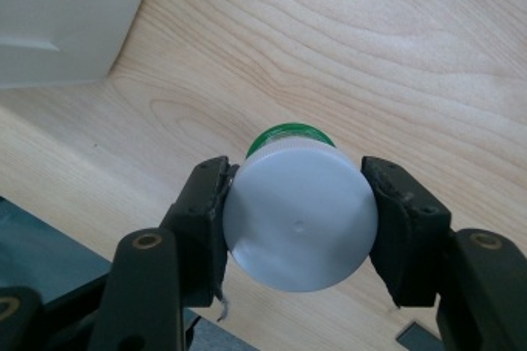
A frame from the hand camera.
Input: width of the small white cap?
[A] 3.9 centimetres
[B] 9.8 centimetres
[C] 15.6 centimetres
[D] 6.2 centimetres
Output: [A]
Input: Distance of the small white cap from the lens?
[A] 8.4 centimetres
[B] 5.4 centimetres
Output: [A]
